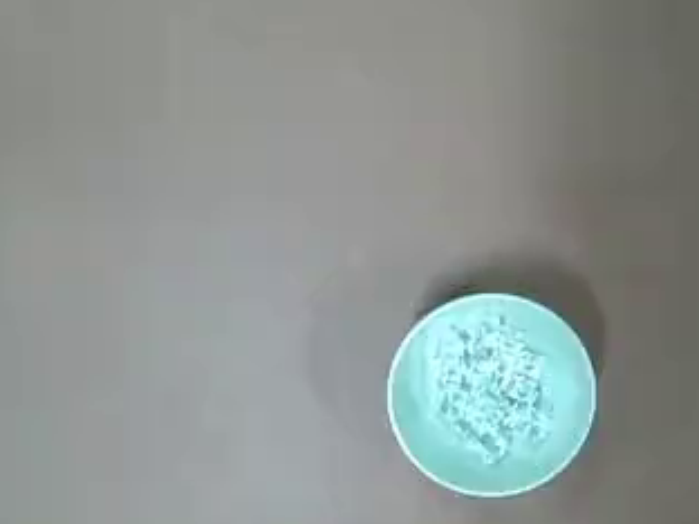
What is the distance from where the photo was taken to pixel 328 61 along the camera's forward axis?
0.602 metres

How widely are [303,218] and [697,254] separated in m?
0.274

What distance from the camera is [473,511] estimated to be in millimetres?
611

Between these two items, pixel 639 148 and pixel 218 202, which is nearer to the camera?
pixel 639 148

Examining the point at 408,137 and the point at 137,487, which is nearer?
the point at 408,137

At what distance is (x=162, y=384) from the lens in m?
0.632

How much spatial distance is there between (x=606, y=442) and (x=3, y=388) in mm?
432

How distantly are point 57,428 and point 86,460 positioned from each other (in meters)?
0.030

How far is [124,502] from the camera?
64.2 centimetres

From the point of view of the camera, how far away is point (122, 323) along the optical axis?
63.2 cm

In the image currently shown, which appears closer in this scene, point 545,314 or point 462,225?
point 545,314

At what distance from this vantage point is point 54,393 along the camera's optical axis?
64.2cm

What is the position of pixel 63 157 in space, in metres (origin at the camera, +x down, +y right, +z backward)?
(-0.071, -0.194, -0.628)

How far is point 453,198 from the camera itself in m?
0.598

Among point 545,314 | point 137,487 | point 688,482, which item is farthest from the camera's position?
point 137,487

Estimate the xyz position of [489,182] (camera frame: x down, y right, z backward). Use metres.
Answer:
(-0.054, 0.097, -0.594)

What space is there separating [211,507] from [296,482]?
6.5 cm

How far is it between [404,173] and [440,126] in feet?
0.132

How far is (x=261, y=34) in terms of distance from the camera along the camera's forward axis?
0.606 meters

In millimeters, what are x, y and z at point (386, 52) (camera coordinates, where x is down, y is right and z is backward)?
(-141, 26, -596)

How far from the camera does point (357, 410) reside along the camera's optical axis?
2.022 ft

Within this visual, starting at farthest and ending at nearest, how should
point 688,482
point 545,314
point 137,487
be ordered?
point 137,487, point 688,482, point 545,314

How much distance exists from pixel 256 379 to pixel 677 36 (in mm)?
373
